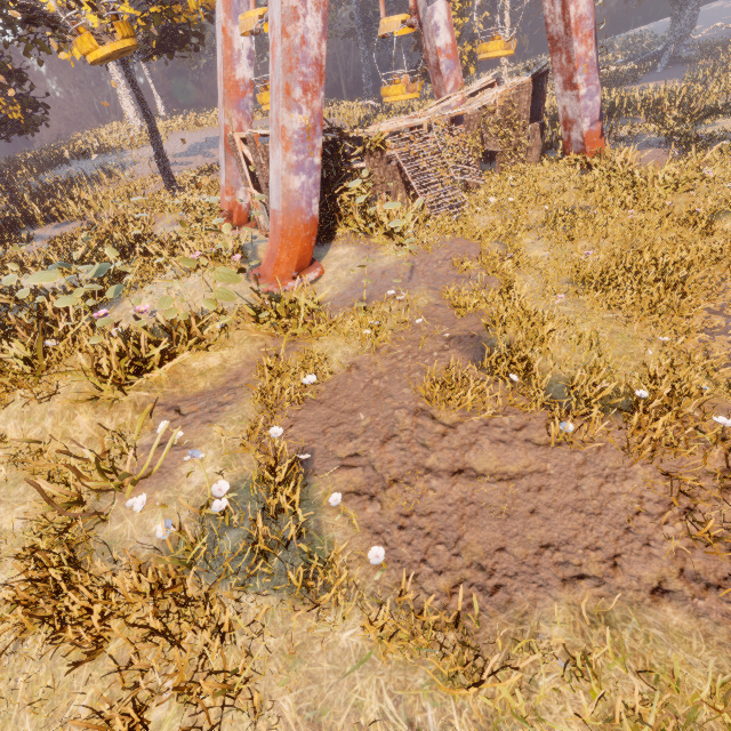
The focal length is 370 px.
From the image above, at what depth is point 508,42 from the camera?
17.2 m

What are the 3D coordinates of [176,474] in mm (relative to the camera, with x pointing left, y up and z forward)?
(2946, -1700, 5695)

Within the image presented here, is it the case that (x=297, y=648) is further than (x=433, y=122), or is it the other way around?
(x=433, y=122)

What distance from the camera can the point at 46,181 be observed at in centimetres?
3127

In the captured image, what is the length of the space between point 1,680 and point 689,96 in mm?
39078

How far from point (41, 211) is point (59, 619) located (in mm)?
29417

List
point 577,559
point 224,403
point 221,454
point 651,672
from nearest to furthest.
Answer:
point 651,672 → point 577,559 → point 221,454 → point 224,403

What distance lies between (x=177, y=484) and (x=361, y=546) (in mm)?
3005

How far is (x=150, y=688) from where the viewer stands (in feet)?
12.1

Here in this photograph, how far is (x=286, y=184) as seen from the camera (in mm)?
10883

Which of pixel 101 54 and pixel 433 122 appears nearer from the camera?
pixel 101 54

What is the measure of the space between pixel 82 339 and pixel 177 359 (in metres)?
2.98

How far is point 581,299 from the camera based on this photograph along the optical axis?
8922mm

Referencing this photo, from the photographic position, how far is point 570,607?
3.85 meters

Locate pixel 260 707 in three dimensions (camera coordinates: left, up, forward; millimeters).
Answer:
(957, -3131, 3346)

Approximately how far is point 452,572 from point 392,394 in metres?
3.22

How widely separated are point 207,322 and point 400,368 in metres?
5.57

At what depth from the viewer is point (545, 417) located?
19.1 feet

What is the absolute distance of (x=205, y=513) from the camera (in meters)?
4.70

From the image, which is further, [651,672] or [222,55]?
[222,55]

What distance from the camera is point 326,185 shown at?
551 inches

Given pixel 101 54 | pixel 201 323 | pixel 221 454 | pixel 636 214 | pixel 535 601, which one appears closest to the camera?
pixel 535 601

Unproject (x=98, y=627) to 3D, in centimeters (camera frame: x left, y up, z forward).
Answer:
(291, -286, 399)
